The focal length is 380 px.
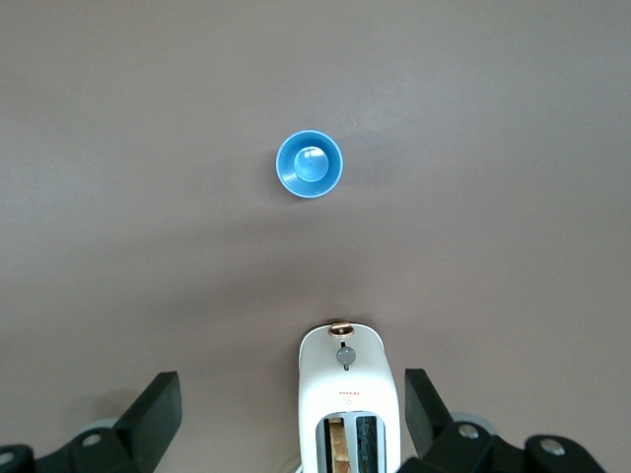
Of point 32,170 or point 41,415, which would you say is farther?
point 41,415

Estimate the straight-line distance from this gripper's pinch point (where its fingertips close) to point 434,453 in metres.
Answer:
0.08

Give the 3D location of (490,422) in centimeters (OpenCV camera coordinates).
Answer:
(29.9, 32.0, 65.7)

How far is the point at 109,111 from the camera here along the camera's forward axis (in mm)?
563

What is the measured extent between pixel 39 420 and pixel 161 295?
1.112ft

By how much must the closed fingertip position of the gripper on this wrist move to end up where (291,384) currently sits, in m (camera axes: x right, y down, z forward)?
(-0.035, 0.191, 0.487)

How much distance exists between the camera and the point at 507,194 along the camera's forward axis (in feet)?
1.89

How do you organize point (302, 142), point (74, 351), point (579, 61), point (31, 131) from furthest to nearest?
point (74, 351), point (31, 131), point (579, 61), point (302, 142)

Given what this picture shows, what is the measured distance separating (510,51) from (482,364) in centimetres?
48.6

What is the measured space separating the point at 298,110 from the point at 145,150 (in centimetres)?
23.8

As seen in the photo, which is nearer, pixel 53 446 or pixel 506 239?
pixel 506 239

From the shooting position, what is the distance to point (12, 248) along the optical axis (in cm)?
61.0

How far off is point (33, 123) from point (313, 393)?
1.876 feet

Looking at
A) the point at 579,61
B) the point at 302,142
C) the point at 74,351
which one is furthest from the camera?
the point at 74,351

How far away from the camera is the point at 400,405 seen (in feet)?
2.09

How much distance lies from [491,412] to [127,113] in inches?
30.13

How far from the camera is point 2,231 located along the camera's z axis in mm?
604

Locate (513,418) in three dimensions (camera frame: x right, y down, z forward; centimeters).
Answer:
(33.9, 31.3, 65.6)

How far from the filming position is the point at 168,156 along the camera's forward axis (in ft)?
1.89

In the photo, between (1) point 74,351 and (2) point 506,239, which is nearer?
(2) point 506,239

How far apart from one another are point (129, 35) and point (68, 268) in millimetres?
373

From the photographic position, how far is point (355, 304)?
24.33 inches

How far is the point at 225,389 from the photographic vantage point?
655 mm

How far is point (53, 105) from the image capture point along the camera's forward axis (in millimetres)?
563

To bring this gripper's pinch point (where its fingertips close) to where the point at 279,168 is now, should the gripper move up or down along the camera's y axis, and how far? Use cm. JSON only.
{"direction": "up", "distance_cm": 14.9}

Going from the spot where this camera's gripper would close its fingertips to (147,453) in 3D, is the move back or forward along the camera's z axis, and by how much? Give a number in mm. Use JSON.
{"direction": "back", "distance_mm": 37}

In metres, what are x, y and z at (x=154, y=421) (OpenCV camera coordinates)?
(-0.056, 0.062, 0.129)
